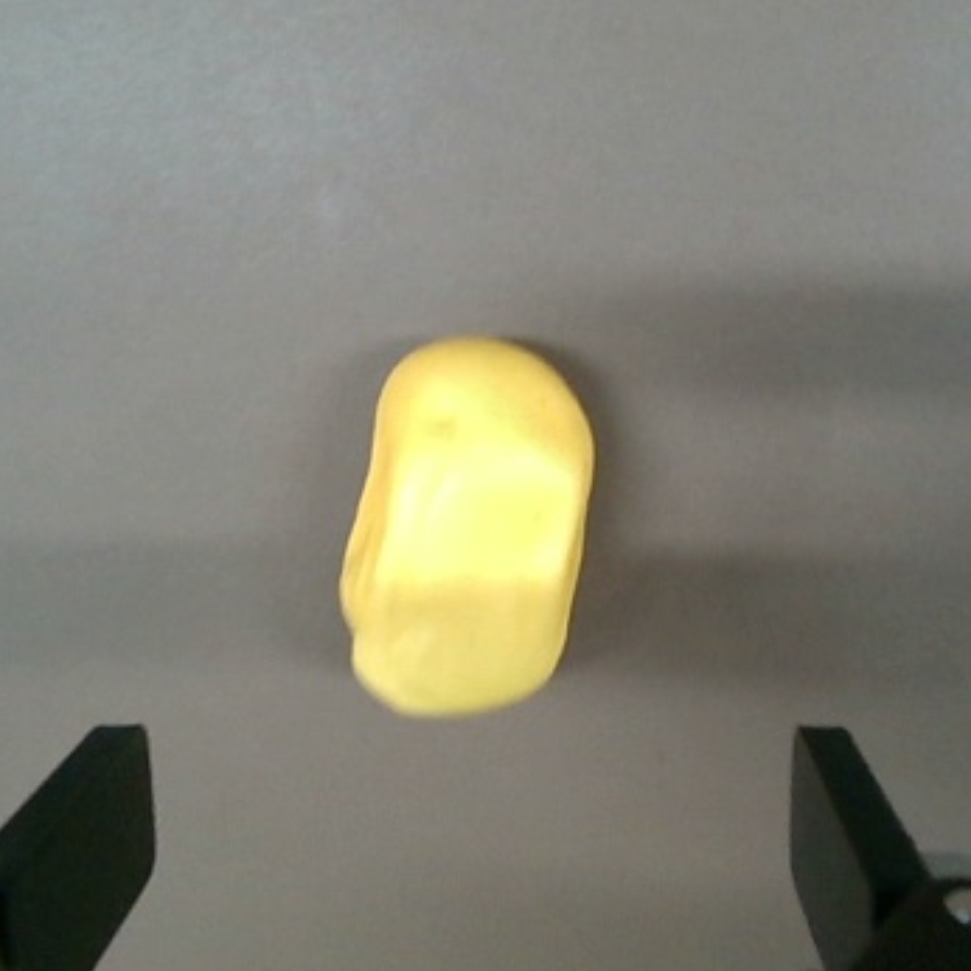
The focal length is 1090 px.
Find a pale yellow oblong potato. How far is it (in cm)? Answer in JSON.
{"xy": [467, 531], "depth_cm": 25.6}
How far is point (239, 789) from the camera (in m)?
0.315
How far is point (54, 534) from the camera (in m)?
0.305
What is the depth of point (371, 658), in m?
0.263
